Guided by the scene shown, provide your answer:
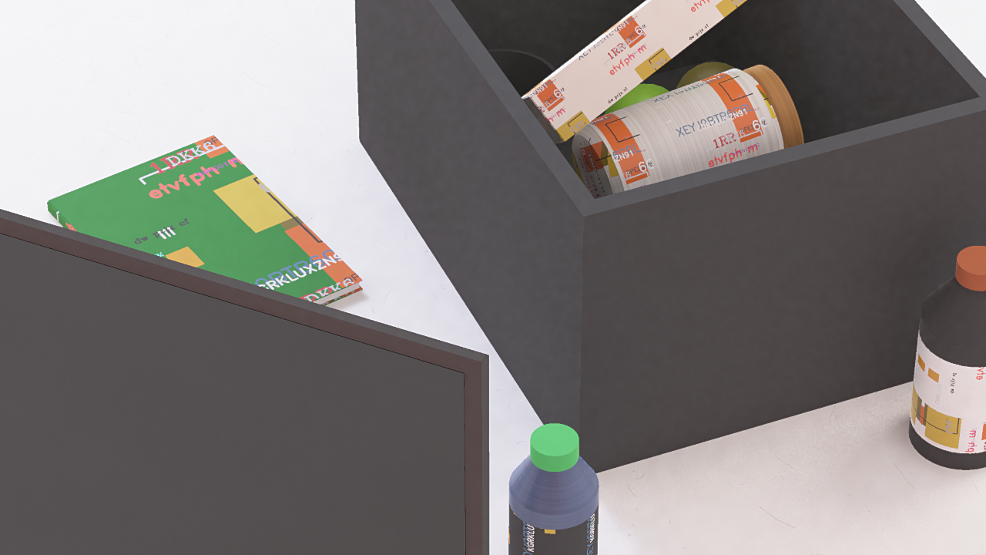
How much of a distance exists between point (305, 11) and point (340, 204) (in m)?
0.25

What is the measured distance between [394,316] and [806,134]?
1.117ft

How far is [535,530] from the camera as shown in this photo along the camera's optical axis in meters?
2.08

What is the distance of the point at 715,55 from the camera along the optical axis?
8.460 feet

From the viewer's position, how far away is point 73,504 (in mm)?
1745

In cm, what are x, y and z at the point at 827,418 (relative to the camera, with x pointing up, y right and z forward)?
(-9.5, 22.5, 226.7)

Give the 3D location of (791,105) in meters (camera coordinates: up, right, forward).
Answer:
(0.114, 0.199, 2.251)

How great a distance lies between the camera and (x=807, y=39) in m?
2.41

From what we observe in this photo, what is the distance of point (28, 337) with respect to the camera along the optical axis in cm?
168.1

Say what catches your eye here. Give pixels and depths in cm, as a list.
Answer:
- jar [687,131]: 223.0 cm

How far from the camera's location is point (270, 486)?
1670 millimetres

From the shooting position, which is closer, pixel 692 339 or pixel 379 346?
pixel 379 346

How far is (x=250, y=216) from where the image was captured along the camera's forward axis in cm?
242.2

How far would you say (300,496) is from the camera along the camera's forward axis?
5.460 feet

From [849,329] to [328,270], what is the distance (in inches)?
14.93

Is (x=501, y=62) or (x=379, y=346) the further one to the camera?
(x=501, y=62)

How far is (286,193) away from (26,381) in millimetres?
769

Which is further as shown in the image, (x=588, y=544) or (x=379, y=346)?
(x=588, y=544)
